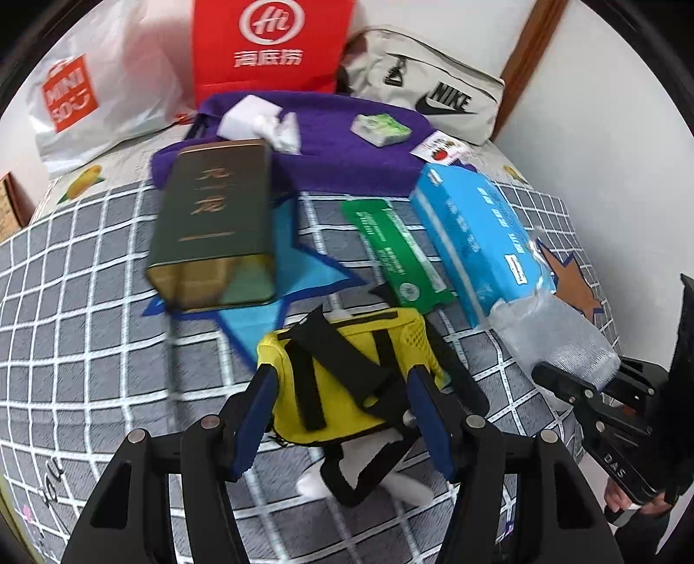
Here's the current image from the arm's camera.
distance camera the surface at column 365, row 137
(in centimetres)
Close to 30.8 cm.
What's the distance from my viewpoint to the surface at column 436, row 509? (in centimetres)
Roughly 13.8 cm.
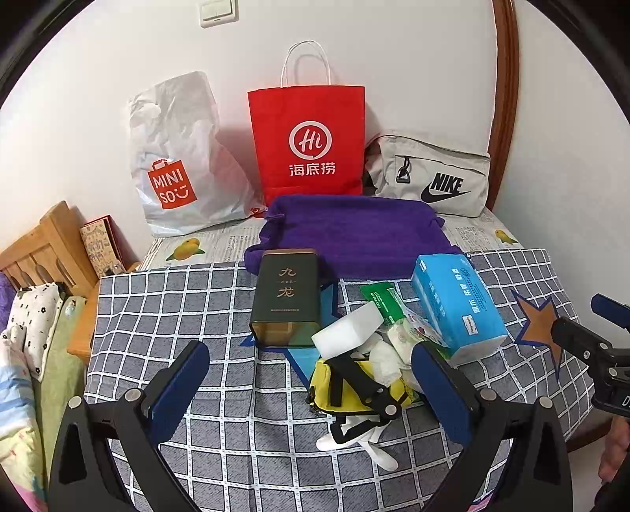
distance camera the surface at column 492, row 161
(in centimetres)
Close to 56.3 cm.
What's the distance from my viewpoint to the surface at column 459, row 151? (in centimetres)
Roughly 45.0 cm.
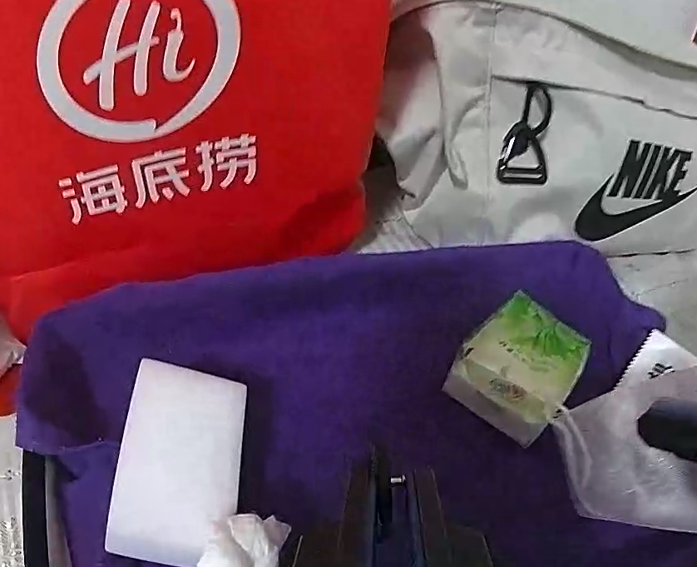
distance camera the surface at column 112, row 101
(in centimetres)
Close to 19.2 cm.
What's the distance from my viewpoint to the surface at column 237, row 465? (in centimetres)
Roughly 19.3 cm.
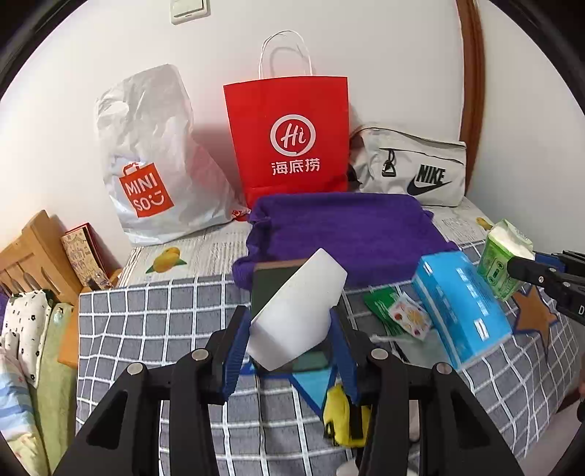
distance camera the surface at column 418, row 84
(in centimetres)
Close to 41.5 cm.
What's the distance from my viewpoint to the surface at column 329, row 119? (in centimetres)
Roughly 36.3 cm.
